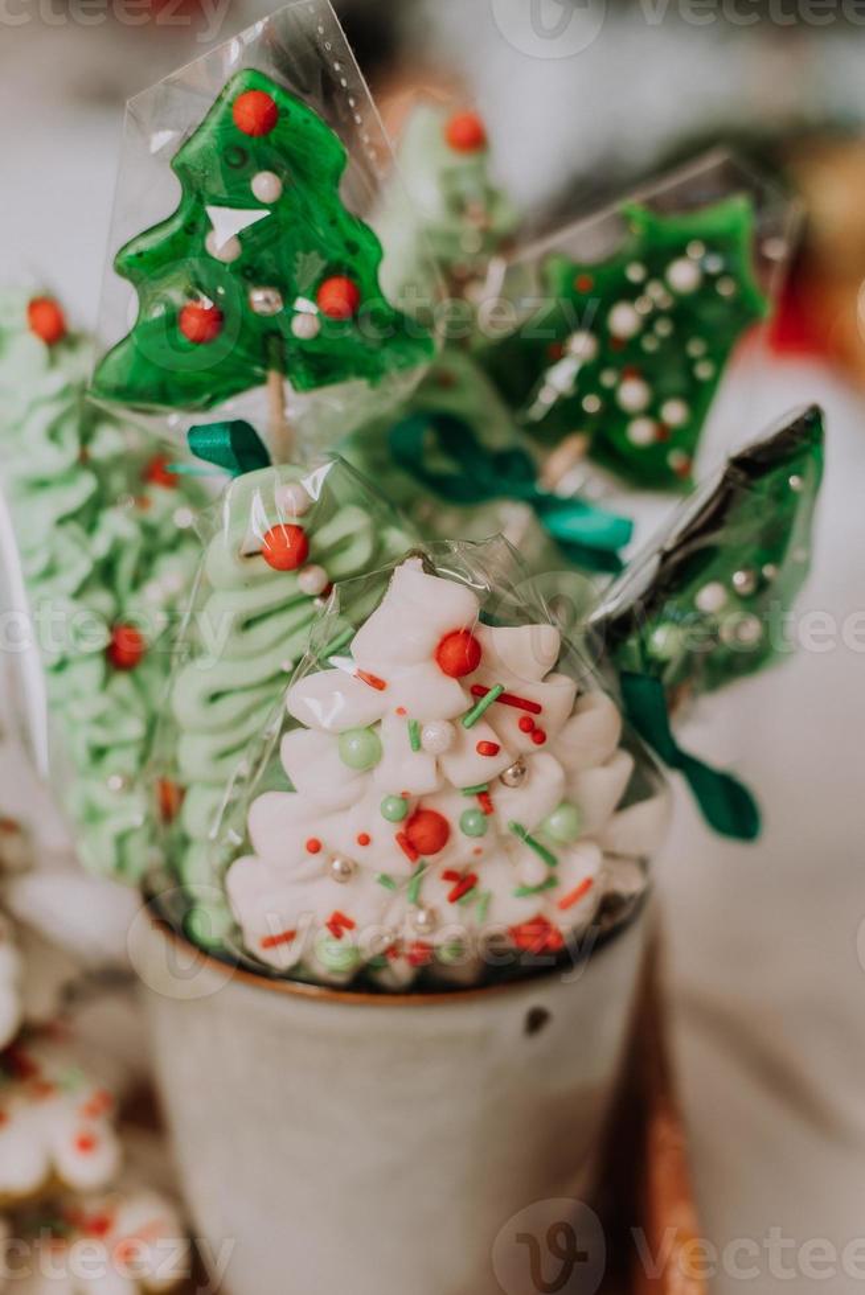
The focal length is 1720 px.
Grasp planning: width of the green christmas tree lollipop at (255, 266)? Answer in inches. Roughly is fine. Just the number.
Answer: 2
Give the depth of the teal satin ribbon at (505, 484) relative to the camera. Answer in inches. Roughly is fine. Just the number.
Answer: 15
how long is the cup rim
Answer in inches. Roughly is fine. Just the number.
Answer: 3
